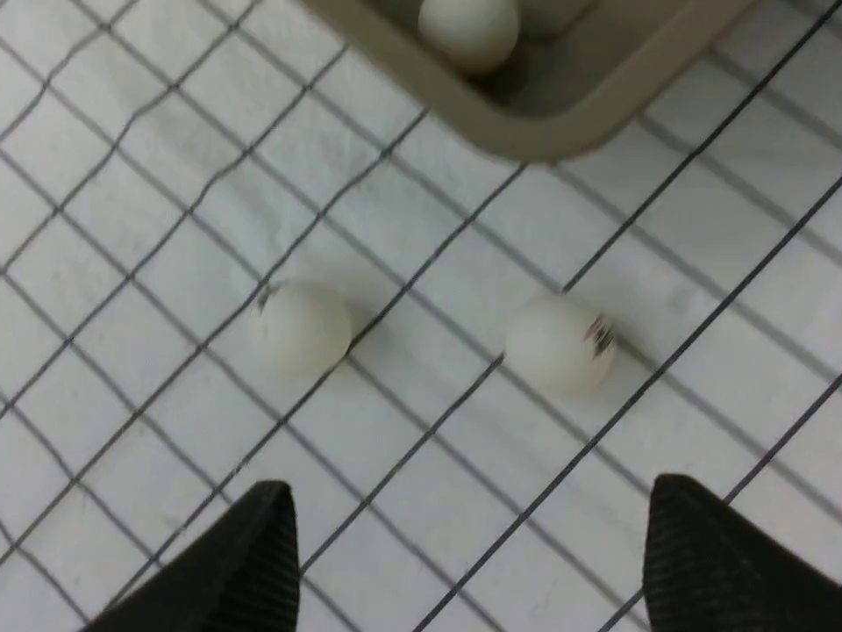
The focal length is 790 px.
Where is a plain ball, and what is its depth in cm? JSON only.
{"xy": [470, 27], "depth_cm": 29.9}
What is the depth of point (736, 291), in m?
0.30
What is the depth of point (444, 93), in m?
0.25
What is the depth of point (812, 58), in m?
0.31
